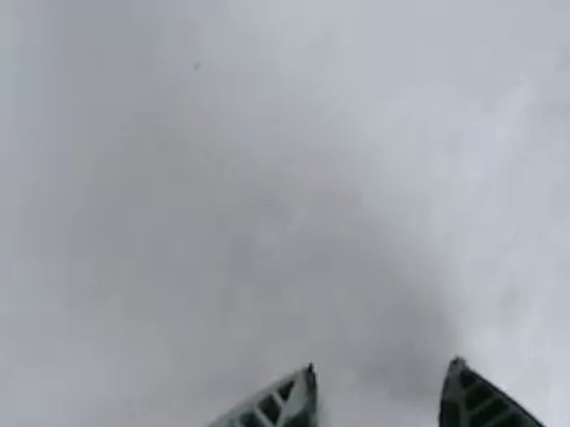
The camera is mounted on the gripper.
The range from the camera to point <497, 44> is 5.1 inches.
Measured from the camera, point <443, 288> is 5.2 inches away.
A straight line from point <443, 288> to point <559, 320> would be 0.8 inches long.
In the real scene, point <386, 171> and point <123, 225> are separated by 1.9 inches, point to point.
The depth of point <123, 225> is 5.6 inches.
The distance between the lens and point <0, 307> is 5.8 inches.
